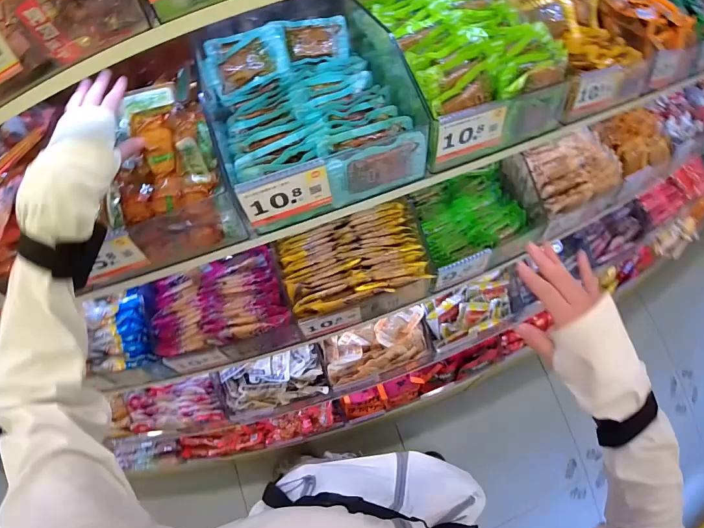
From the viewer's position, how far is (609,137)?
2.071 ft

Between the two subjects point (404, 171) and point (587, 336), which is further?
point (404, 171)

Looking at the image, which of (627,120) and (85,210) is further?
(627,120)

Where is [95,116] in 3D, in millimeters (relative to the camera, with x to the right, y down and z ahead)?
(-224, -126, 281)

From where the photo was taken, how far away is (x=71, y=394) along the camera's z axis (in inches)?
10.29

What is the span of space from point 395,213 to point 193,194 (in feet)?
1.099

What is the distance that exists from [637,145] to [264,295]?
76.2 centimetres

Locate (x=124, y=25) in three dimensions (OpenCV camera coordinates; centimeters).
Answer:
(-18.1, -19.1, 24.4)

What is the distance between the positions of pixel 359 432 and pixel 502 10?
1.311 meters

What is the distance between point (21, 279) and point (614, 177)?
0.861 m

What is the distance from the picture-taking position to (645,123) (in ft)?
2.168

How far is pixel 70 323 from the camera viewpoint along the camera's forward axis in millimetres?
277

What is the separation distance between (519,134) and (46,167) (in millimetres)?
517

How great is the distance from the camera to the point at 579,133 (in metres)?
0.665

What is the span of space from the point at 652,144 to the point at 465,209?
47.0cm

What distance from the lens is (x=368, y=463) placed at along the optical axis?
55.0 centimetres

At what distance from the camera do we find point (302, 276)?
22.57 inches

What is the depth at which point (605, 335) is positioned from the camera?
291 mm

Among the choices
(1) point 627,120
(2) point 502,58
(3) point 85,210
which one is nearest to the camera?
(3) point 85,210

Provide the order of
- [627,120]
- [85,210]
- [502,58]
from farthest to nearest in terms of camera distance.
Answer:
[627,120] > [502,58] > [85,210]

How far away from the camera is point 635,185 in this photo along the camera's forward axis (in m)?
0.685

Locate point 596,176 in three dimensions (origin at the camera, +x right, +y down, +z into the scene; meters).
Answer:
(0.439, -0.132, 0.602)
